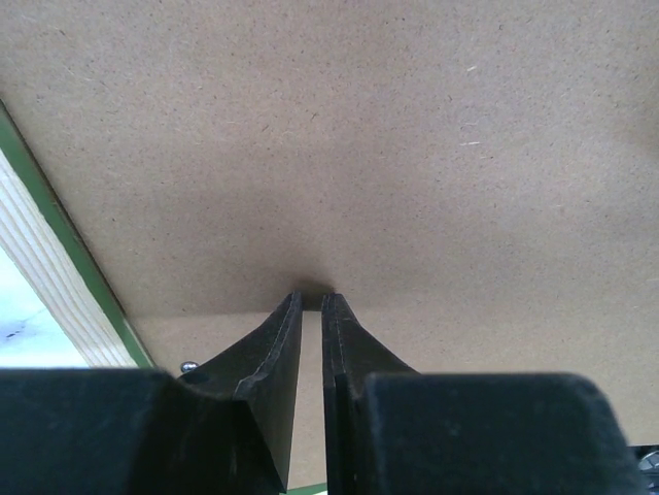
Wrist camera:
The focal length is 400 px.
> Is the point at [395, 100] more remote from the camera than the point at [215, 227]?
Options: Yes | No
No
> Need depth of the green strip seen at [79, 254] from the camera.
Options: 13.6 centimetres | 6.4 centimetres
13.6 centimetres
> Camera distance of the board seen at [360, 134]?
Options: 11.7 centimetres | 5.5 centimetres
11.7 centimetres
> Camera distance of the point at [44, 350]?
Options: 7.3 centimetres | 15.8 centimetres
15.8 centimetres
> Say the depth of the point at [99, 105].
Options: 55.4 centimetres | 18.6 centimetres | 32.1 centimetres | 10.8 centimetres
10.8 centimetres
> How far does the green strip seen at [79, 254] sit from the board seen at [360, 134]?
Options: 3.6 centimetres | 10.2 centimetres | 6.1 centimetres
10.2 centimetres
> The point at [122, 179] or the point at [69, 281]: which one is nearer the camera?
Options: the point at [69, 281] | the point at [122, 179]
the point at [122, 179]
